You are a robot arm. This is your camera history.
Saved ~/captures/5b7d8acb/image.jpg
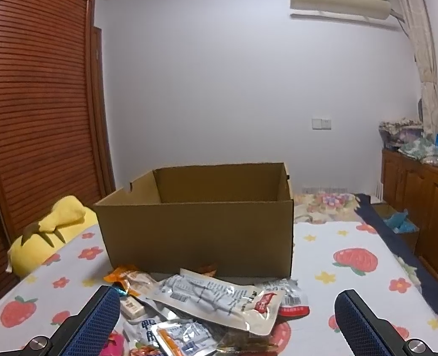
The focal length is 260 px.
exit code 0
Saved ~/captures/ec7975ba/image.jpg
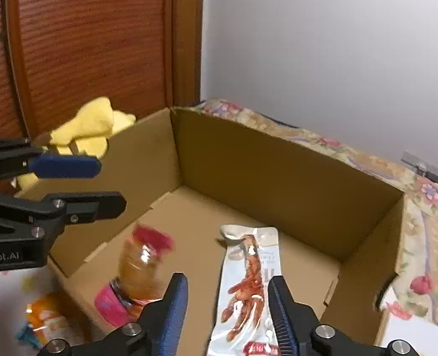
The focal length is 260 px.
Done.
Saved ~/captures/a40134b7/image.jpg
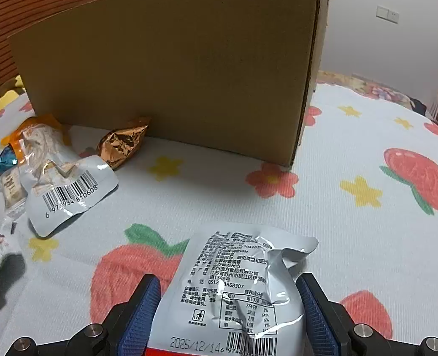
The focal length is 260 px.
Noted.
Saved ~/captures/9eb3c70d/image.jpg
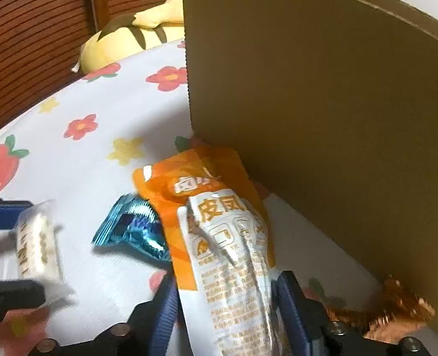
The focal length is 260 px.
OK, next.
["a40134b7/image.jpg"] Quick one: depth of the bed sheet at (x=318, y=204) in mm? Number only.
154
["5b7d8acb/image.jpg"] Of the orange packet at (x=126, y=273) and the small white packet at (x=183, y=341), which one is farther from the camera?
orange packet
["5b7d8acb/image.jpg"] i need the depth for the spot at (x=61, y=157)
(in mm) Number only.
1056
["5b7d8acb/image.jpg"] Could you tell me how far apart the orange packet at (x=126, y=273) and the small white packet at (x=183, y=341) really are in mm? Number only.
158
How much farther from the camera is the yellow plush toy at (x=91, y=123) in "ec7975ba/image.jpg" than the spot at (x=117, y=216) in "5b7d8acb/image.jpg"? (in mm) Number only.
268
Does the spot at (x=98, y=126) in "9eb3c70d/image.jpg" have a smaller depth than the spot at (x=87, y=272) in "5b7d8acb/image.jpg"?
Yes.
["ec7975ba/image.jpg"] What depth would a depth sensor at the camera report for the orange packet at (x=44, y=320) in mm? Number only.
187
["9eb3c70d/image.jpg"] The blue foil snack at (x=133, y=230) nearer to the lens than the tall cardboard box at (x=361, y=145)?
No.
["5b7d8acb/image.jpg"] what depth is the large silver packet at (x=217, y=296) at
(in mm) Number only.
269
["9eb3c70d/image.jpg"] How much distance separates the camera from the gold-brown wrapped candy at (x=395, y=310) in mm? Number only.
93
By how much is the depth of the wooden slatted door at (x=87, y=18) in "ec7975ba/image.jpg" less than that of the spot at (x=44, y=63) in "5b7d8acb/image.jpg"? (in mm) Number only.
203
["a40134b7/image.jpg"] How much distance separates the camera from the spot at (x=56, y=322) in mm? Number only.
99
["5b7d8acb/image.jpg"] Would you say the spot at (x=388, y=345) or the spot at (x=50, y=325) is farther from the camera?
spot at (x=50, y=325)
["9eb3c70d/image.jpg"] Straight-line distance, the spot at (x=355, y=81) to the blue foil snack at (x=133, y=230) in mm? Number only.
115
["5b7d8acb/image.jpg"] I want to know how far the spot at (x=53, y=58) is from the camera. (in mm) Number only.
947
